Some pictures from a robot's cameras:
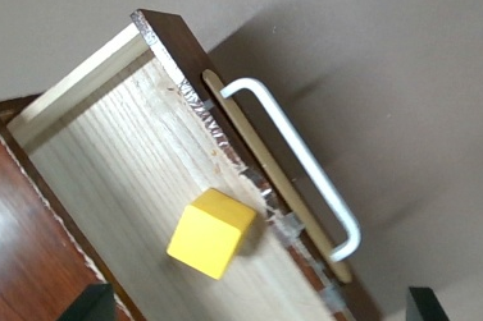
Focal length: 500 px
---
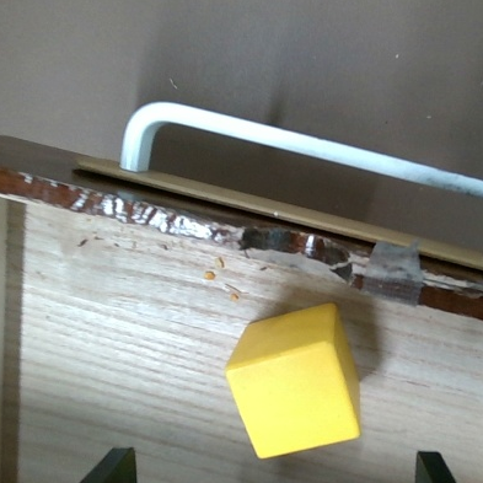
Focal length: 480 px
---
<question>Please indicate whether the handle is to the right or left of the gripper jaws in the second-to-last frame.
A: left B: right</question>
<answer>B</answer>
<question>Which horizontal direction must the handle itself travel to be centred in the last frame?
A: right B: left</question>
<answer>A</answer>
